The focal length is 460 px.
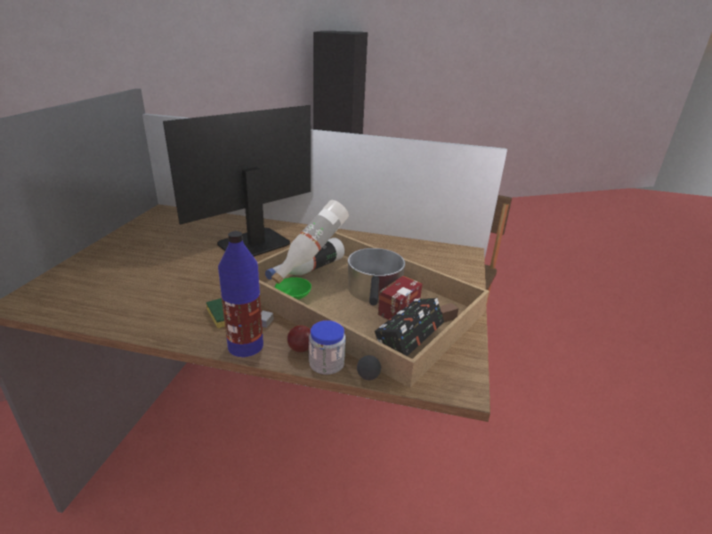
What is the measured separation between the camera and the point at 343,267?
152.1cm

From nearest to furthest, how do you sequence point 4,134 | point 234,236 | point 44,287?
point 234,236, point 4,134, point 44,287

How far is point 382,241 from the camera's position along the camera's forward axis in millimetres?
1709

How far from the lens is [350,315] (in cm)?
128.4

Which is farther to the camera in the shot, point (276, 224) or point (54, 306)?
point (276, 224)

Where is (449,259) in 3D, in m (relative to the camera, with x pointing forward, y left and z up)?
(1.608, -0.329, 0.027)

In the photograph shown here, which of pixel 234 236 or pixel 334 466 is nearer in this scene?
pixel 234 236

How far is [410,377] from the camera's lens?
1.037 metres

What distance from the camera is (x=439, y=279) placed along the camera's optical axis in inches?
54.21

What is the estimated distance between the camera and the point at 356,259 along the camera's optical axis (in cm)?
143.0

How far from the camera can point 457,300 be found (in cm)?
136.3

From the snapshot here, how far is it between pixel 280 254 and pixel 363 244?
0.275 metres

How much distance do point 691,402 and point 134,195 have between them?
2724mm

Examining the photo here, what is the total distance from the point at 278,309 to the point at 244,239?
475mm

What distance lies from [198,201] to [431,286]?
77.0 cm

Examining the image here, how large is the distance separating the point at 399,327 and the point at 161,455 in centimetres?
133.8

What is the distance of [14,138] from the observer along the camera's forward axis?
1259mm

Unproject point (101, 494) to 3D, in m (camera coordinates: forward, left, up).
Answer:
(1.712, 0.951, -0.848)

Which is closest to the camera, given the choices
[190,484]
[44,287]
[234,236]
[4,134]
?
[234,236]

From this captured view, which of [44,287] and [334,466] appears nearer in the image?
[44,287]

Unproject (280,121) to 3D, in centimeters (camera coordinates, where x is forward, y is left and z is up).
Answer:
(151.7, 24.9, 48.1)

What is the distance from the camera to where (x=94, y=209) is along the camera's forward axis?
1.584 metres

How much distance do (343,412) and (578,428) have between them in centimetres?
107.0
